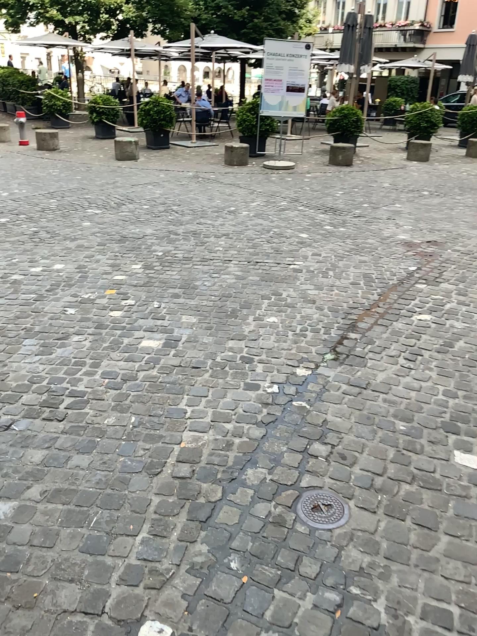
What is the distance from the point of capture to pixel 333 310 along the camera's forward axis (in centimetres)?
392

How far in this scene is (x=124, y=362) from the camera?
3088 millimetres

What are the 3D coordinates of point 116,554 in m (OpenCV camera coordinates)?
(-0.41, 0.83, 1.80)

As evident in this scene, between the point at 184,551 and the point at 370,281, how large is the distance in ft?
10.4

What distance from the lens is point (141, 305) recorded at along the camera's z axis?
3920mm

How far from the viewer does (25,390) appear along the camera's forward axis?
281 cm

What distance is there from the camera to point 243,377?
9.72 feet

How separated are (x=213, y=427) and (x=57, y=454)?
0.71m

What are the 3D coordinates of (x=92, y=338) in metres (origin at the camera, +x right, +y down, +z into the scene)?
(-0.93, 0.17, 3.40)

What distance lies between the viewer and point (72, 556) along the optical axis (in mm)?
1778

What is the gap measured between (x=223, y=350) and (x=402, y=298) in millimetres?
1674

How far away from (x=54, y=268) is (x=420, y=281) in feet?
10.4

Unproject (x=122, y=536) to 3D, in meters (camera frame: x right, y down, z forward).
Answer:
(-0.41, 0.80, 1.87)

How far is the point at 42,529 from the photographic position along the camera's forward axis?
1885mm

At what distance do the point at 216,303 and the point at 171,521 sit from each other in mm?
2214

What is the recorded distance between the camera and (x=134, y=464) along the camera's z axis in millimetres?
2242

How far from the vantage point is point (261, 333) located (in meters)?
3.52
